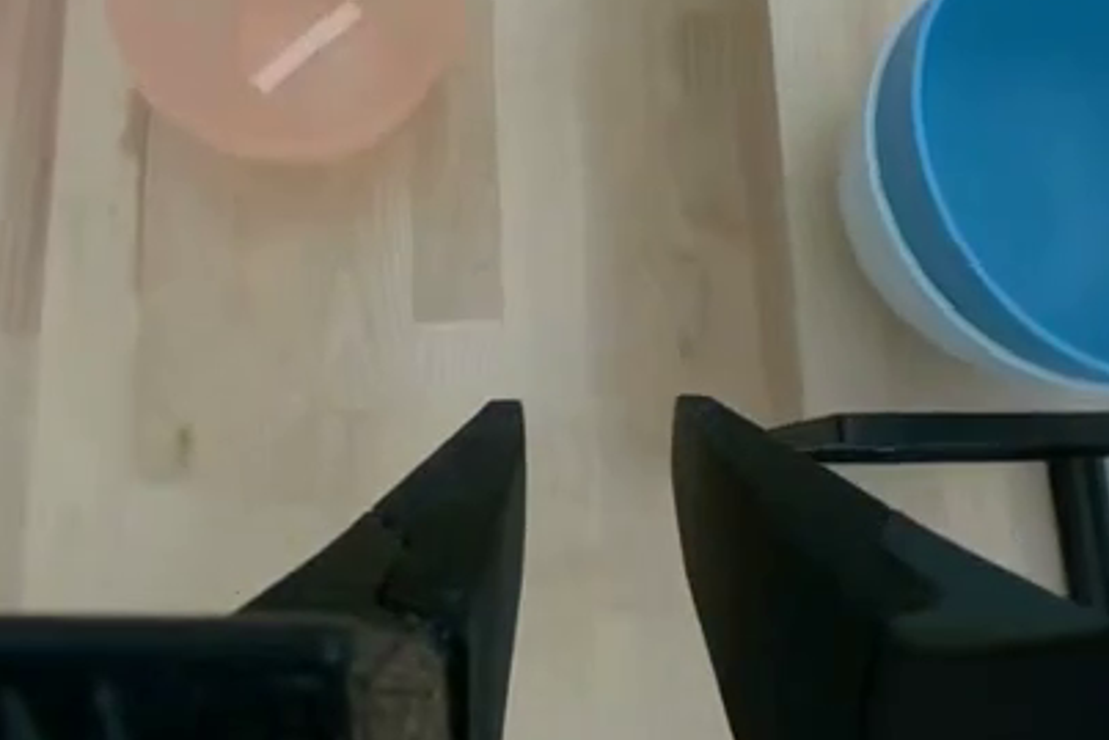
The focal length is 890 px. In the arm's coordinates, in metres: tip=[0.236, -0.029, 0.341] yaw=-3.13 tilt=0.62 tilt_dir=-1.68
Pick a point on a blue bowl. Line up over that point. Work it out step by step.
Blue bowl: pixel (1104, 147)
Spot straight below the gripper: (467, 492)
Error right in the picture ≈ 0.222 m
Error up in the picture ≈ 0.120 m
Picture right, in the arm's axes = (cos(yaw), sin(yaw)) = (cos(-3.13), sin(-3.13)) = (-1.000, -0.012)
Picture up, in the arm's axes = (-sin(yaw), cos(yaw)) = (0.012, -1.000)
Move = error right * picture right + error up * picture up = 0.222 * (-1.000, -0.012) + 0.120 * (0.012, -1.000) = (-0.221, -0.123) m
Target = tip + move = (0.236, -0.029) + (-0.221, -0.123) = (0.015, -0.152) m
Length of the move = sqrt((-0.221)^2 + (-0.123)^2) = 0.253 m
Lined up to begin with (within 0.02 m)? 0.253 >= 0.02, so no
